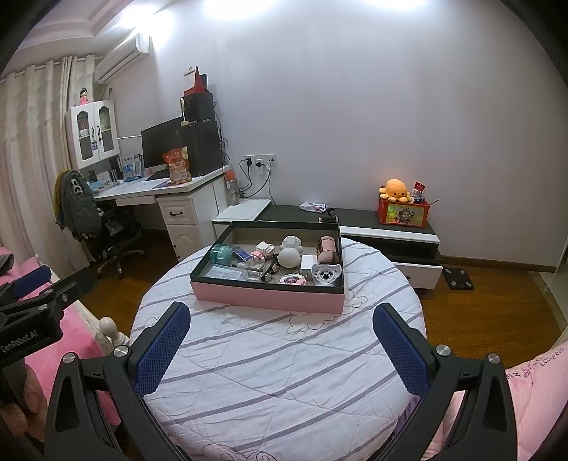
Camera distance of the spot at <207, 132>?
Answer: 131 centimetres
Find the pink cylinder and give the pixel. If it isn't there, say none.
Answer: <327, 248>
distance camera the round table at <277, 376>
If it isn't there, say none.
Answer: 26 centimetres
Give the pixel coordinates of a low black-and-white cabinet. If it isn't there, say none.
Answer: <383, 231>
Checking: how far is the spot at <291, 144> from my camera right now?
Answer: 142 centimetres
